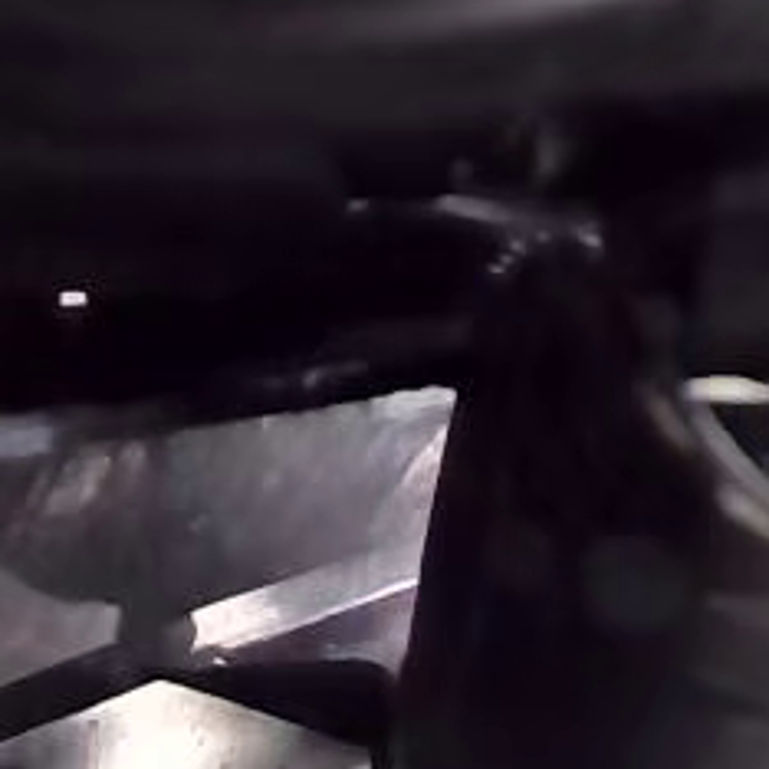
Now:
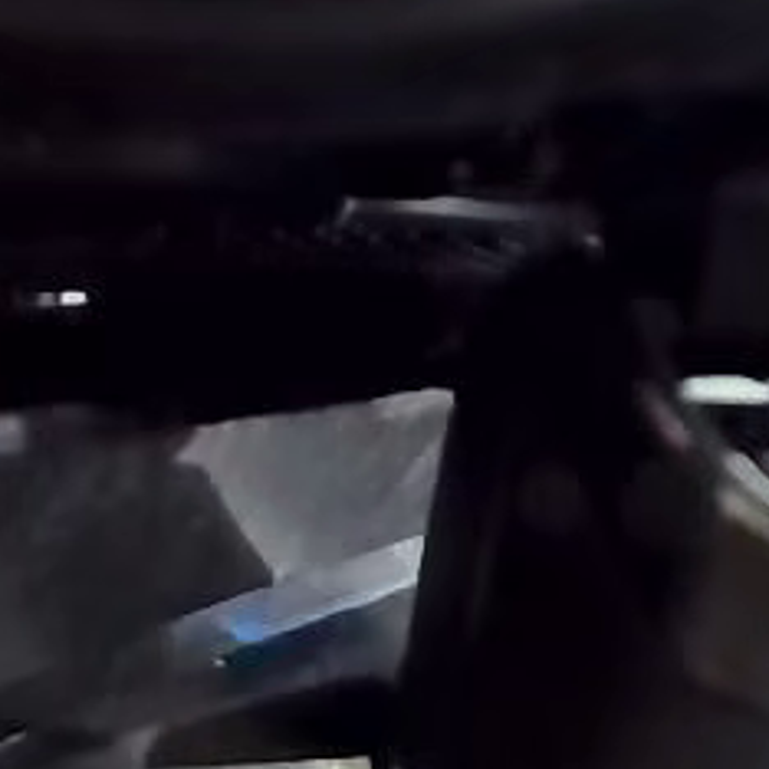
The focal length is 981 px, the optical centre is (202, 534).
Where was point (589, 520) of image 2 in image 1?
on the gripper
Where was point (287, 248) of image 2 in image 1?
on the gripper
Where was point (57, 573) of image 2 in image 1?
on the gripper
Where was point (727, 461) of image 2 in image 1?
on the gripper
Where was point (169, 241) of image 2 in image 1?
on the gripper
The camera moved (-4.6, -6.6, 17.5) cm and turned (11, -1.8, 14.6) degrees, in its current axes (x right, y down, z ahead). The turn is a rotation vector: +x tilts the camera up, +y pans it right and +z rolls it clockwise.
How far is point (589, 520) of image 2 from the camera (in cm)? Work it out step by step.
Same point in image 1: it moves with the camera, so can't triangulate
Depth by eye ≈ 5.7 cm
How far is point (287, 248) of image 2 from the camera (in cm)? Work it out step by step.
Same point in image 1: it moves with the camera, so can't triangulate
Depth by eye ≈ 6.8 cm
